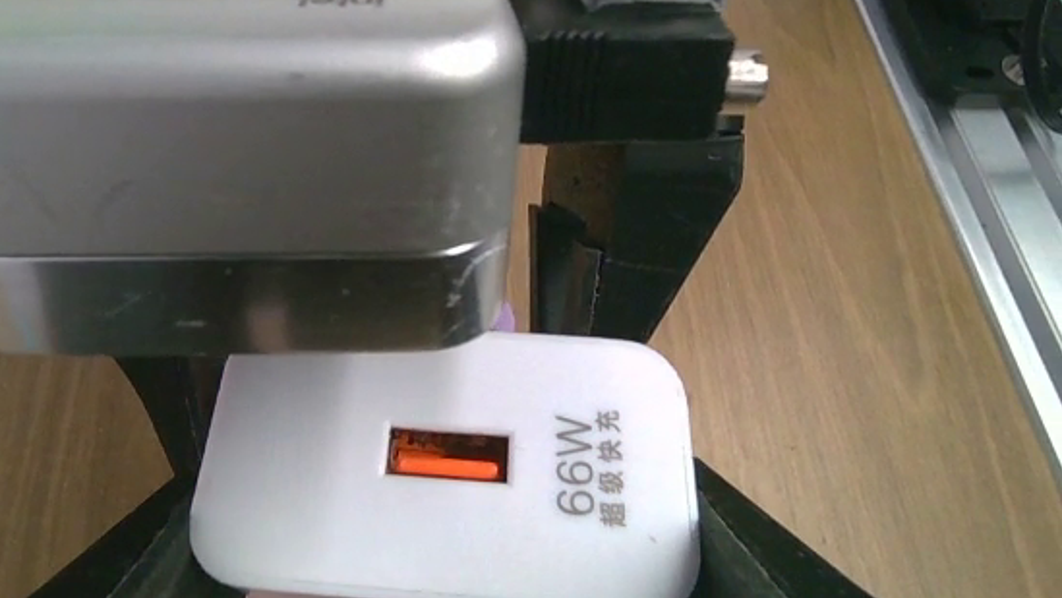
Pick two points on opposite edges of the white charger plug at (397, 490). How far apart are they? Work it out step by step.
Actual span ≈ 5.1 cm
Opposite edges: (196, 490), (693, 490)
Apparent span = 693 - 196 = 497 px
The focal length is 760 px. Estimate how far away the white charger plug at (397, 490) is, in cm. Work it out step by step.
Distance from the camera = focal length · actual span / apparent span = 760 · 5.1 / 497 = 7.8 cm
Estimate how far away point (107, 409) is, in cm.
22.2
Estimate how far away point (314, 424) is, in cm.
8.1
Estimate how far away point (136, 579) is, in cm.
6.3
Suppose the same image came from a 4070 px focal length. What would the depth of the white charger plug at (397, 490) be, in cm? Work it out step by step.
Distance from the camera = focal length · actual span / apparent span = 4070 · 5.1 / 497 = 41.8 cm
